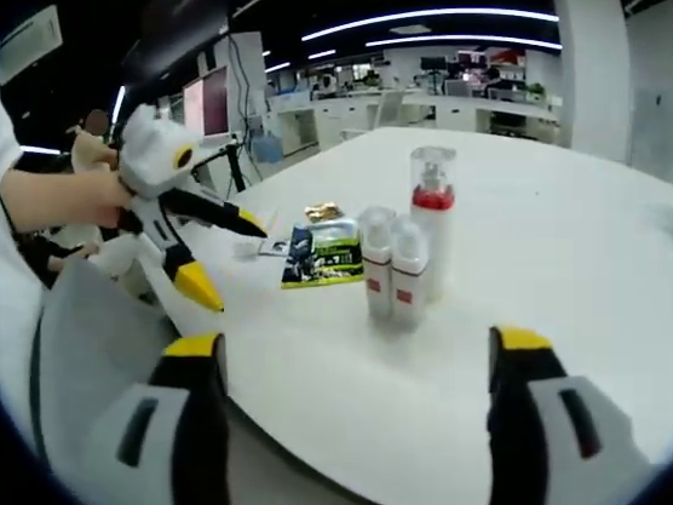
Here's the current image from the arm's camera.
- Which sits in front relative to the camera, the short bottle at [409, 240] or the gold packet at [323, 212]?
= short bottle
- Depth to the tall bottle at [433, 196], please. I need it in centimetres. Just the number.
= 21.9
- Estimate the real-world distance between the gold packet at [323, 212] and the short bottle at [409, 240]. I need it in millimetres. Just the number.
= 312
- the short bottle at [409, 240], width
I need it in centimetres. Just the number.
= 2.9
